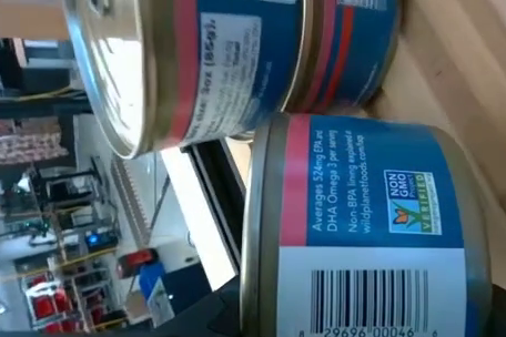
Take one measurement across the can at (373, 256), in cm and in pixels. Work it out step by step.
True size ≈ 4.5 cm
Edge pixels: (243, 256), (487, 256)
Apparent size = 487 − 243 = 244 px
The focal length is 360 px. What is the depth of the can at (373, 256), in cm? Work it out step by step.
Distance = focal length × true size ÷ apparent size = 360 × 4.5 ÷ 244 = 6.6 cm
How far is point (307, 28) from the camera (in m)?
0.093
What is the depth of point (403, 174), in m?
0.072
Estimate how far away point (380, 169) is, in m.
0.072
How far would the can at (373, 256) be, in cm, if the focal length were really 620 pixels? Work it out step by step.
Distance = focal length × true size ÷ apparent size = 620 × 4.5 ÷ 244 = 11.4 cm
